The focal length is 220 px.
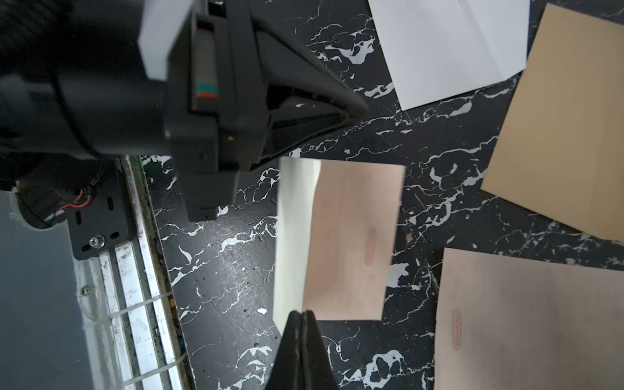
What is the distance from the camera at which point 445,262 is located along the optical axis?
21.5cm

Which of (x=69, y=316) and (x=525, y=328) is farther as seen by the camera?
(x=69, y=316)

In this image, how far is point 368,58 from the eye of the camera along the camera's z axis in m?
0.255

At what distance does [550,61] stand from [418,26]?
142mm

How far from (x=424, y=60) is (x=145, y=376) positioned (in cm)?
43.3

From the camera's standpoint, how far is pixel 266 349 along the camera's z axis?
0.713 ft

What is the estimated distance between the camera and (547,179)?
0.218m

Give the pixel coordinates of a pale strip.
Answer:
[294, 236]

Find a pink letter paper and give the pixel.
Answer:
(351, 236)

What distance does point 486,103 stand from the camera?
23.6cm

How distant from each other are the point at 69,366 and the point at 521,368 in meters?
0.444

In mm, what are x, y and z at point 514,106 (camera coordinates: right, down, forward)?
(226, -91, 232)

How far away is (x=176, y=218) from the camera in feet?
0.805

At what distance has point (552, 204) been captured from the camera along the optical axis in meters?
0.215

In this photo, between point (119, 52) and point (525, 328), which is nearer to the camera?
point (119, 52)

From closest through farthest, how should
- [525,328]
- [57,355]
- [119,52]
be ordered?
[119,52]
[525,328]
[57,355]

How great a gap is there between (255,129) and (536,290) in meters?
0.290

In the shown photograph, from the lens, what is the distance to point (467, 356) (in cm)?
20.1

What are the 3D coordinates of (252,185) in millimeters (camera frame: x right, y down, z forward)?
(-56, -12, 244)
